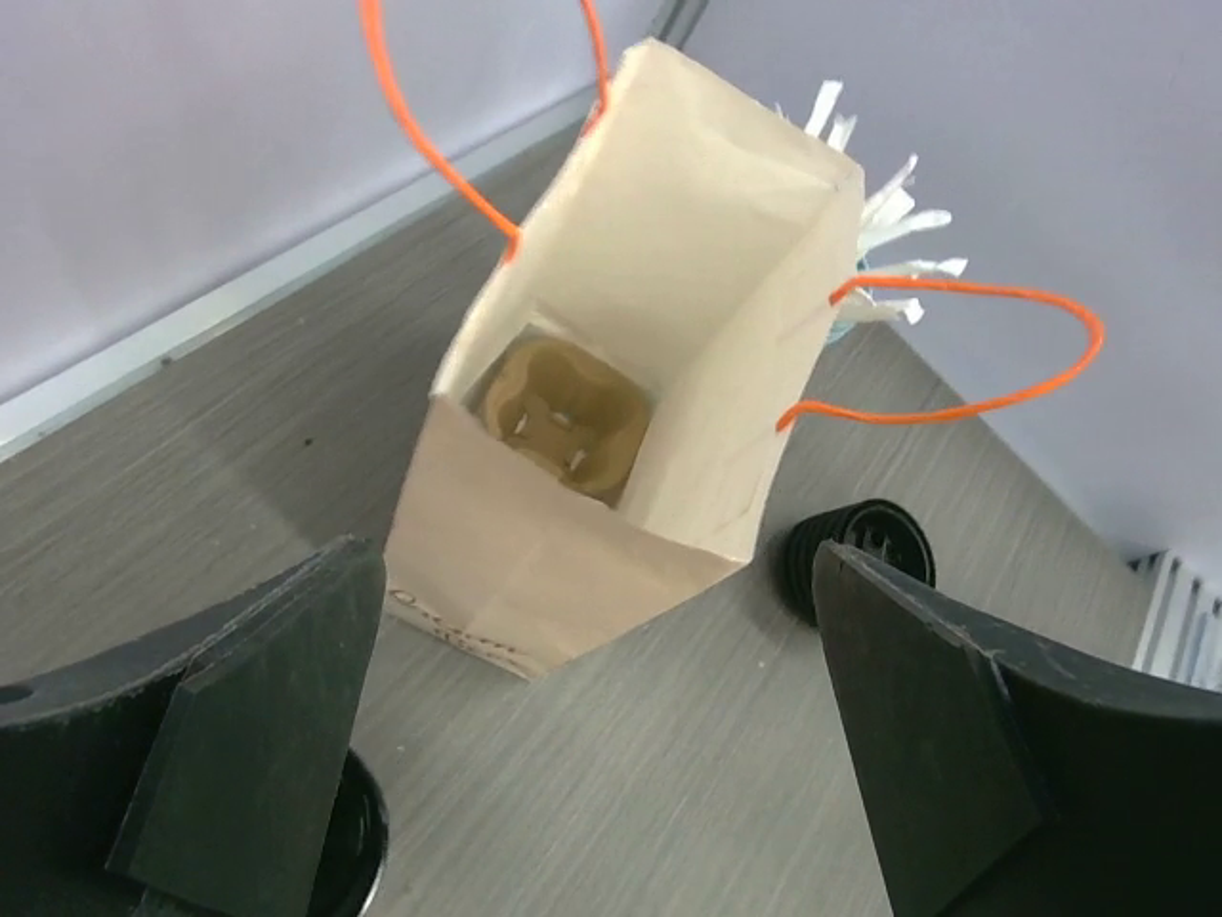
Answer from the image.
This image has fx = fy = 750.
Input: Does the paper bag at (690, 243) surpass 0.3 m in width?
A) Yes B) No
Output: B)
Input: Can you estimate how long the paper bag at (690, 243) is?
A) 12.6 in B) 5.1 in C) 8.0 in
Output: A)
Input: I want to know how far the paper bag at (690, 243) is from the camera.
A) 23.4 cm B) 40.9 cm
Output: B)
